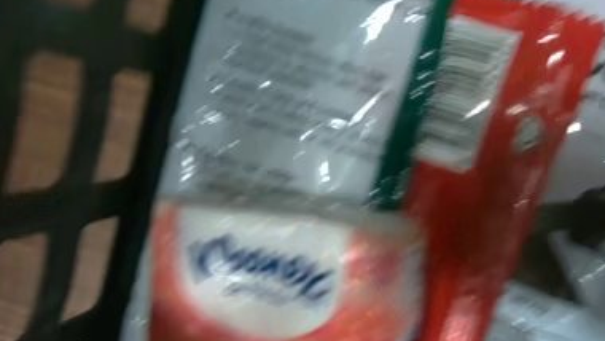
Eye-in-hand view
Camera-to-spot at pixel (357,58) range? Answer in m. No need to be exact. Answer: 0.12
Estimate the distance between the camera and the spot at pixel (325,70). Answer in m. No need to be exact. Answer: 0.13
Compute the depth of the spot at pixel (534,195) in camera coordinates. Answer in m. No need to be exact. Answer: 0.11
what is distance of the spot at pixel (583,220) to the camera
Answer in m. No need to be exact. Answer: 0.11
